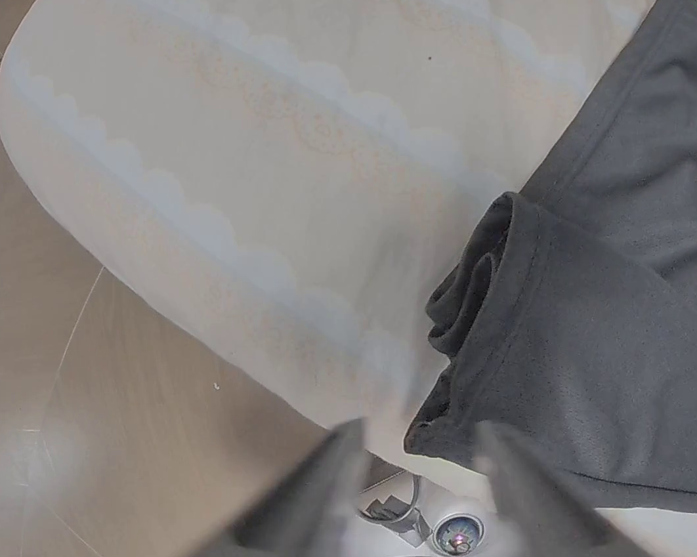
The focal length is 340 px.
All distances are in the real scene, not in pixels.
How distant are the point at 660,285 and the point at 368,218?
131 mm

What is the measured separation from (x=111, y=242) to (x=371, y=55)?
14.6 centimetres

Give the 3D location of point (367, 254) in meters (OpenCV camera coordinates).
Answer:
(0.007, -0.009, 0.130)

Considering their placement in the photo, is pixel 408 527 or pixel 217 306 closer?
pixel 217 306

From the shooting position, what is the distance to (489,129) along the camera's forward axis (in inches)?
4.99

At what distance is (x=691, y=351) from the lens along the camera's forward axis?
0.106 meters

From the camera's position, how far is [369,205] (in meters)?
0.130

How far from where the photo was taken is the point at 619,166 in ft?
0.381

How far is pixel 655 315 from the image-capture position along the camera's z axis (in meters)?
0.109

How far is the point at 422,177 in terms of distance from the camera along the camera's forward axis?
12.8 centimetres

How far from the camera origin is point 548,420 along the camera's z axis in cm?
11.3

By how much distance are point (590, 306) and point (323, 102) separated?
137 millimetres

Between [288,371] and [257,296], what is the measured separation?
0.110ft

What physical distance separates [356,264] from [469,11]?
134 millimetres

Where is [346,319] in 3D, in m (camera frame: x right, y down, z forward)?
(-0.001, 0.015, 0.131)

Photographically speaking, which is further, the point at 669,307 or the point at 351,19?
the point at 351,19

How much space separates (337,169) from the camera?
131 mm

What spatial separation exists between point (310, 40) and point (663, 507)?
0.282 m

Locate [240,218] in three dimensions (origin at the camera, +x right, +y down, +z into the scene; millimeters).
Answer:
(-43, -23, 134)

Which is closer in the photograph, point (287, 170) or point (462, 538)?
point (287, 170)

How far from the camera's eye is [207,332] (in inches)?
5.90
